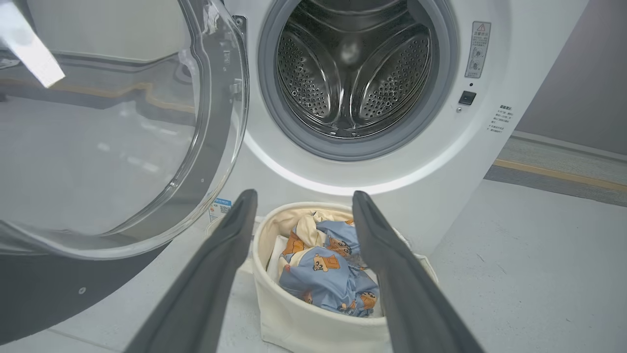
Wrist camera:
The image puts the drum seen at <349, 74> at a depth of 70.3cm.
In this photo, of pixel <430, 146> and pixel <243, 282>, the more distant one is pixel <243, 282>.
The depth at pixel <509, 178> is 114.7cm.
